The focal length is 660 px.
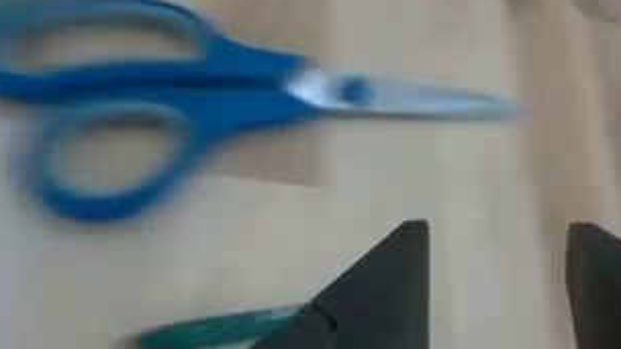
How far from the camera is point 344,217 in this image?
0.757ft

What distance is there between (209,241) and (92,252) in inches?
1.26

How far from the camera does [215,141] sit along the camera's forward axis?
0.724 ft

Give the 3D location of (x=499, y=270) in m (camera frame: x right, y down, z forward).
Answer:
(0.070, 0.036, 0.240)

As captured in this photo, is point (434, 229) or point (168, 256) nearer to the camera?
point (168, 256)

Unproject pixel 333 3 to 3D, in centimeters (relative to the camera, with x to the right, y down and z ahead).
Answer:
(1.0, -7.0, 26.9)

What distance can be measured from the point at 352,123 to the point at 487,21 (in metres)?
0.093

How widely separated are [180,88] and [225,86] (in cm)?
1.5

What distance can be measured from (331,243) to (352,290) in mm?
146

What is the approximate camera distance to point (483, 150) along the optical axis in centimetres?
26.1

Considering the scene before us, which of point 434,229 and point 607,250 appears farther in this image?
point 434,229

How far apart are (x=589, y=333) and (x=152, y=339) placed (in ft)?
0.442

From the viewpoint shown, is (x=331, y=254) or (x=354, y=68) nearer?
(x=331, y=254)

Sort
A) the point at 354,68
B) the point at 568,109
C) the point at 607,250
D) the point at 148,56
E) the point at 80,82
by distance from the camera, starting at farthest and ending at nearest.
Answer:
the point at 568,109, the point at 354,68, the point at 148,56, the point at 80,82, the point at 607,250

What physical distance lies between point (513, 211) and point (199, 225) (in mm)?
119

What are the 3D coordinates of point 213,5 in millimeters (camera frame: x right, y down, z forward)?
(-34, -62, 251)

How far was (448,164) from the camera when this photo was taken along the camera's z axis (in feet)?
0.829

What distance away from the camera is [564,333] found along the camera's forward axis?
9.31 inches

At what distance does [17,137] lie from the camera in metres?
0.211

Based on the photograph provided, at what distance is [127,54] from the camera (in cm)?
23.2

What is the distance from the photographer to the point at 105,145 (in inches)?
8.53

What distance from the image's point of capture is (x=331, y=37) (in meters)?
0.261

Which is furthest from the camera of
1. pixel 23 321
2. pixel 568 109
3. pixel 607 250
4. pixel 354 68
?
pixel 568 109
